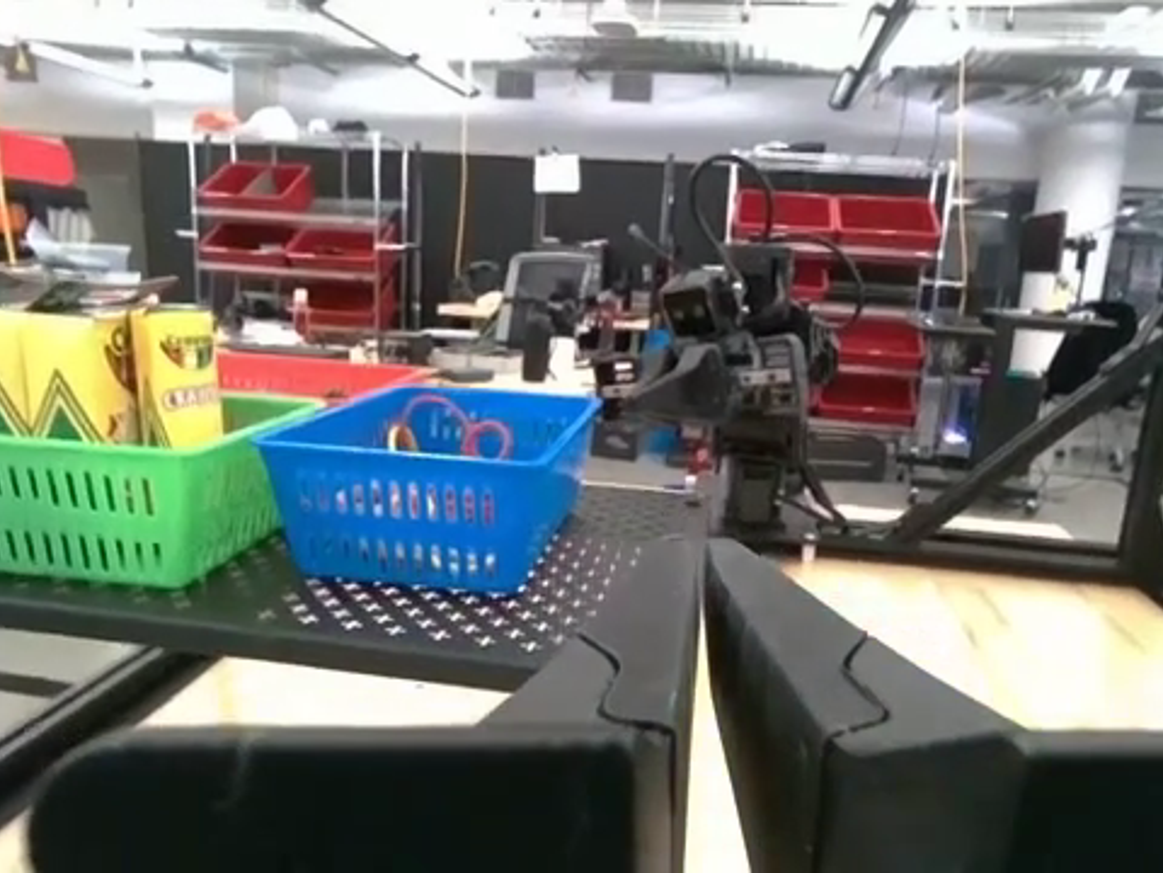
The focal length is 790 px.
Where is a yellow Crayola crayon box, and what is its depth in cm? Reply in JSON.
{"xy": [175, 328], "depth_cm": 30.7}
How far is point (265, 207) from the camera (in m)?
4.57
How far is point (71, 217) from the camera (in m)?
2.53
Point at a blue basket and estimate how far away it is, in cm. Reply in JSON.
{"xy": [434, 517], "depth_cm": 29.0}
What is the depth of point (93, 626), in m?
0.27
